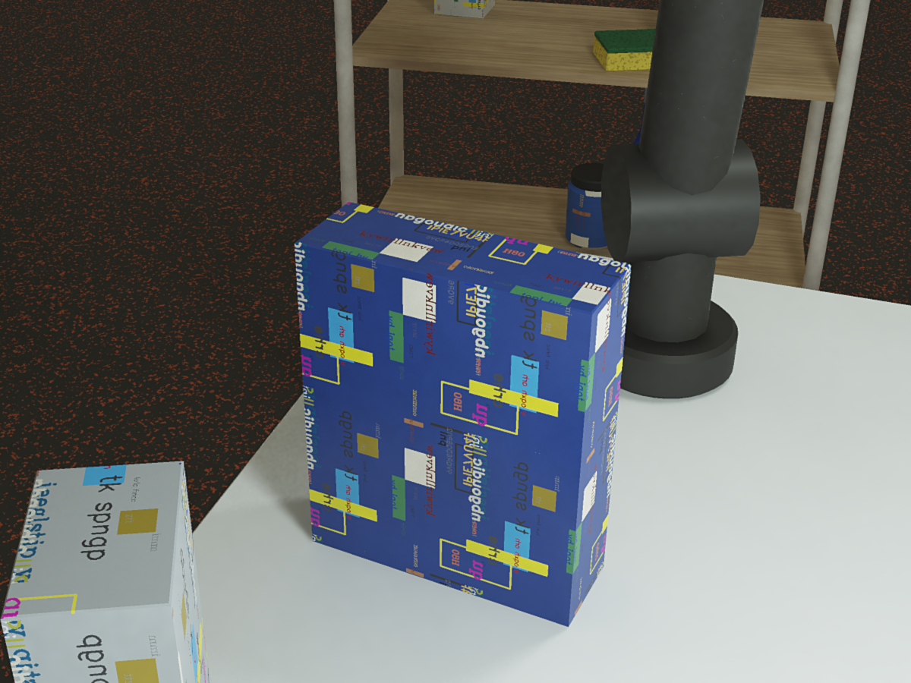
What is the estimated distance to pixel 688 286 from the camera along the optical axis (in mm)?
877

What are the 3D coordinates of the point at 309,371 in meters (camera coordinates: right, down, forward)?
(-0.079, 0.016, 0.703)

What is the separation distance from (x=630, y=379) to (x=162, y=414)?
1.194 m

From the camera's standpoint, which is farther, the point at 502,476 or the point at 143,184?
the point at 143,184

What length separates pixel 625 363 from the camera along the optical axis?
895mm

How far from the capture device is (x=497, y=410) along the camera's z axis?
25.91 inches

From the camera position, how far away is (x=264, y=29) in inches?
138.20

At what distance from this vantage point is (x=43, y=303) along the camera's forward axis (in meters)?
2.230

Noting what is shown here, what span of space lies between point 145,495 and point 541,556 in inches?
9.04

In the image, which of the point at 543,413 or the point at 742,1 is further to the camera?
the point at 742,1

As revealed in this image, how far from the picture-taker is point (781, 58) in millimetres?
1626

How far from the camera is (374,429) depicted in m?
0.702

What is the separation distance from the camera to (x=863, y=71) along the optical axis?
327.8 cm

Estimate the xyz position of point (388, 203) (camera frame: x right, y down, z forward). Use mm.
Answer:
(-98, -202, 1906)

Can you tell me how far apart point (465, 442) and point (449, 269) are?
9.5cm

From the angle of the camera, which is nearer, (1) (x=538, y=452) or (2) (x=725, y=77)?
(1) (x=538, y=452)

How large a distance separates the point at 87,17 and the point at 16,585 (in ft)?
10.956
